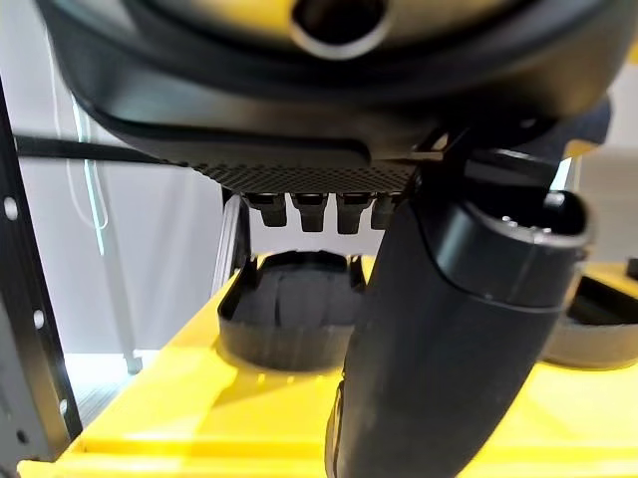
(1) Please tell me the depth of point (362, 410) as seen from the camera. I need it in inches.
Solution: 3.3
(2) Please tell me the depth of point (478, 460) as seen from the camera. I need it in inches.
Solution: 7.3
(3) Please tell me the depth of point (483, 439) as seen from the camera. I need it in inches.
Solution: 3.1
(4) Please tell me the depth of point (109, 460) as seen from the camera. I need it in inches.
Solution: 7.4
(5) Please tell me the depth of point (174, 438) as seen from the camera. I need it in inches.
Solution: 7.6
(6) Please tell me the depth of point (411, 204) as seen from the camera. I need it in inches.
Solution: 2.7
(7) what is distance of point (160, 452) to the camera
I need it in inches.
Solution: 7.5
